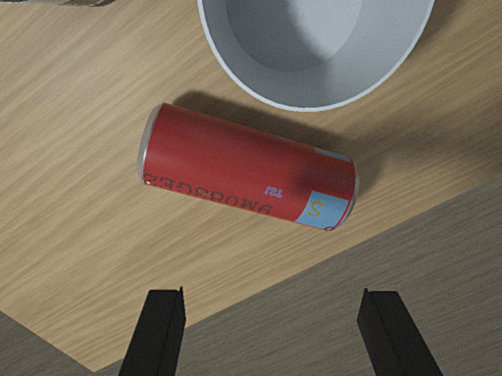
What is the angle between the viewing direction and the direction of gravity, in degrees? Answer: 28
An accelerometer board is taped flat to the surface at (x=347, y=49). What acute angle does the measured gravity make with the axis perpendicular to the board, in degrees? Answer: 80
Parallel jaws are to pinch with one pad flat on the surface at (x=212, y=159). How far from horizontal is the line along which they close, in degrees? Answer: 65
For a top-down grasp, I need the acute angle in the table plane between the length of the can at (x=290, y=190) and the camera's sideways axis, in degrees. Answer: 17
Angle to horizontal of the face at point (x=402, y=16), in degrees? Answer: 88
